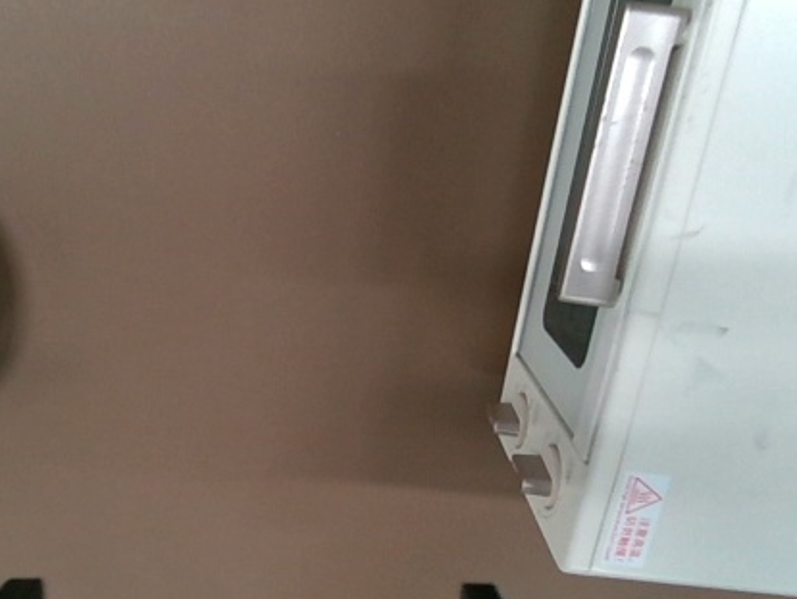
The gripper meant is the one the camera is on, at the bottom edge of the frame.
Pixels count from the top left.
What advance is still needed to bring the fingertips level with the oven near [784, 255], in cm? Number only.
18.2
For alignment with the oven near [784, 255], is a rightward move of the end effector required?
Yes.
